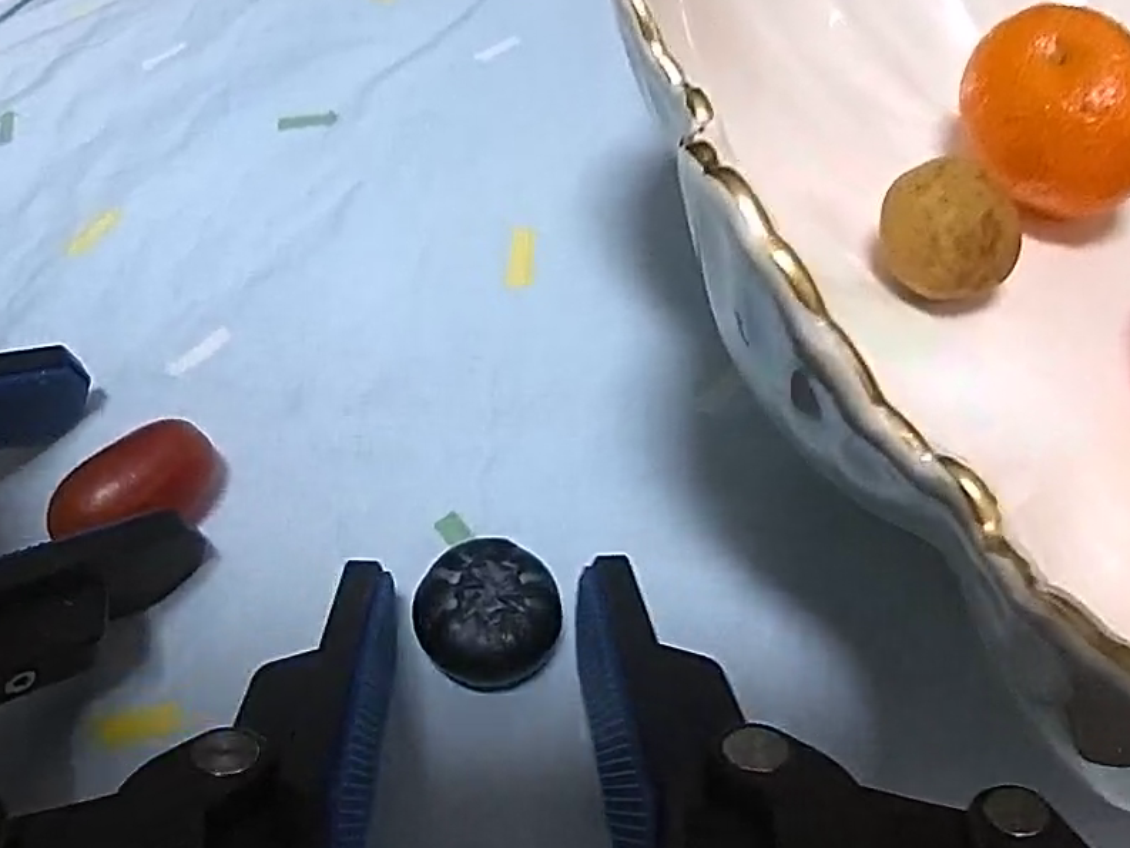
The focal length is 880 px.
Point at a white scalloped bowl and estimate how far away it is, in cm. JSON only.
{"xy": [767, 258], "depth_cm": 7.4}
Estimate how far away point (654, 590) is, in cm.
12.8
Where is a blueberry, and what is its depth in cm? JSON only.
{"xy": [489, 610], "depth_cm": 11.7}
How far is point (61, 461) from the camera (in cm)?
14.7
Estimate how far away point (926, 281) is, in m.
0.139
